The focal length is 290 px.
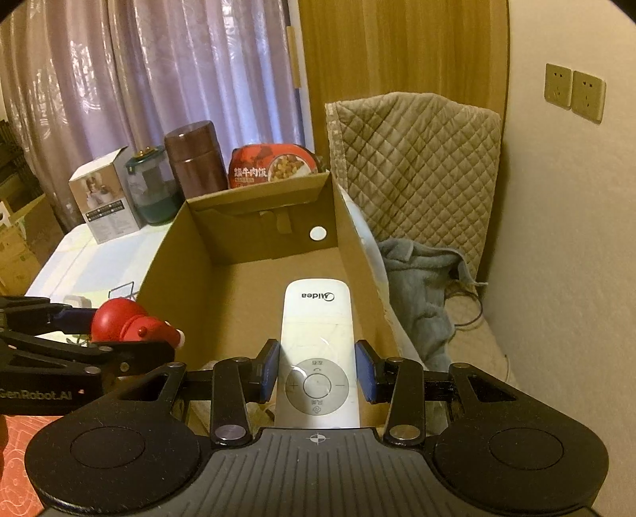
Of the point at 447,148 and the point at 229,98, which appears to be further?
the point at 229,98

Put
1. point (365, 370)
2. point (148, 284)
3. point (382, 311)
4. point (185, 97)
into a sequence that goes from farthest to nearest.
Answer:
point (185, 97) → point (148, 284) → point (382, 311) → point (365, 370)

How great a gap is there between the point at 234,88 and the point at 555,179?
1.30 m

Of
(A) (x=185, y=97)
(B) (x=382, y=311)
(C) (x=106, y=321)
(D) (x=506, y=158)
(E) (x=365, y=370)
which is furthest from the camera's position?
(A) (x=185, y=97)

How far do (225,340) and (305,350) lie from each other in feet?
0.84

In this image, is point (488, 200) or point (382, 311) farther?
point (488, 200)

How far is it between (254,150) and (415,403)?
22.26 inches

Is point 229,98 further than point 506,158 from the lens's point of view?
Yes

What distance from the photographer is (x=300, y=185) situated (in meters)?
0.39

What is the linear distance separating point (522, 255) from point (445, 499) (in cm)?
79.4

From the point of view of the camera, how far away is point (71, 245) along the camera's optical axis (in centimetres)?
60.8

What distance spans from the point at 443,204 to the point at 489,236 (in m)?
0.26

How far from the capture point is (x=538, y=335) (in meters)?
0.59

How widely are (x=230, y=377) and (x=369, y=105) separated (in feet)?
1.94

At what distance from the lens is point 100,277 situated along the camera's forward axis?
49.3 centimetres

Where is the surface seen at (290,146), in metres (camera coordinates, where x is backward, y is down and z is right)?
(-0.509, -0.236, -0.047)

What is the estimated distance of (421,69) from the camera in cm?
50.7

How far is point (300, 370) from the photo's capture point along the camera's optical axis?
0.13 meters

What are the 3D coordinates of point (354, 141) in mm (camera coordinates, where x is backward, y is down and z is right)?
(-564, -273, 79)

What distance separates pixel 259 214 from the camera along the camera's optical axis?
409 mm

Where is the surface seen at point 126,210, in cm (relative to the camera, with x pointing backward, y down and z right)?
(-56.2, -14.7, -42.8)

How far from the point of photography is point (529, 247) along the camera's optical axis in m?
0.61

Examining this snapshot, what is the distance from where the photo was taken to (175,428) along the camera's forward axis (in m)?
0.05
